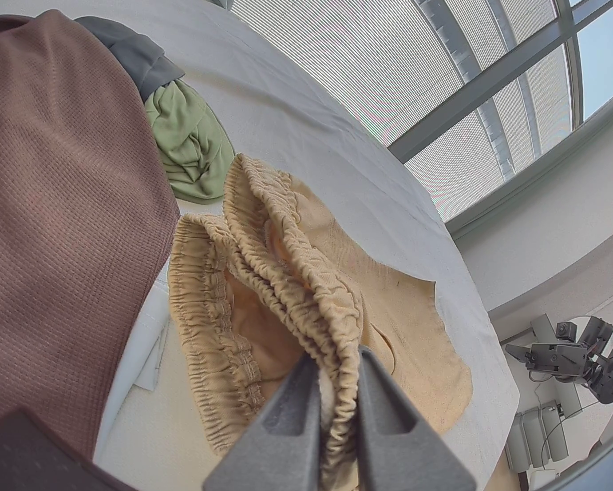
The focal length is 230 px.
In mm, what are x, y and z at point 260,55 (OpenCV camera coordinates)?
(-148, -543, 539)

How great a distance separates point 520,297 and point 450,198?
106.5cm

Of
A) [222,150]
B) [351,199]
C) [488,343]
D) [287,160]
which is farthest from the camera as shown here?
[488,343]

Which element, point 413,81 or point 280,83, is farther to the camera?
point 413,81

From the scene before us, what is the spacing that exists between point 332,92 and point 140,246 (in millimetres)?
1294

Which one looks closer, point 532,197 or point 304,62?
point 304,62

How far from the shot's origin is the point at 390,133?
1.333 meters

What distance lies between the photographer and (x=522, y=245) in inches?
55.88

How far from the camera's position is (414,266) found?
19.21 inches

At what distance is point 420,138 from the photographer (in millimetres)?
1250

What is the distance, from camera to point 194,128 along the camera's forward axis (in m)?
0.190

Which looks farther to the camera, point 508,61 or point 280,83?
point 508,61

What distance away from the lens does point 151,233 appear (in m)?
0.143

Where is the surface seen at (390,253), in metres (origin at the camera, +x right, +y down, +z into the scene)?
(0.163, 0.018, 0.431)

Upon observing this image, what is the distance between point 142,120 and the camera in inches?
6.03

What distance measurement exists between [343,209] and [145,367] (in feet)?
1.131

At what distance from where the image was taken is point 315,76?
99.9 centimetres

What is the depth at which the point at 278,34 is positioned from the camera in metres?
0.802

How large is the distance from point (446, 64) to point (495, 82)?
0.326 meters

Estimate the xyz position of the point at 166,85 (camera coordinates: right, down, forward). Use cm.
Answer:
(-14.1, -15.0, 17.6)

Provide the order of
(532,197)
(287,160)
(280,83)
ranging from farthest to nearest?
(532,197)
(280,83)
(287,160)

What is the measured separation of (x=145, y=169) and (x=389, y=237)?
1.461 feet

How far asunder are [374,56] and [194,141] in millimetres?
1211
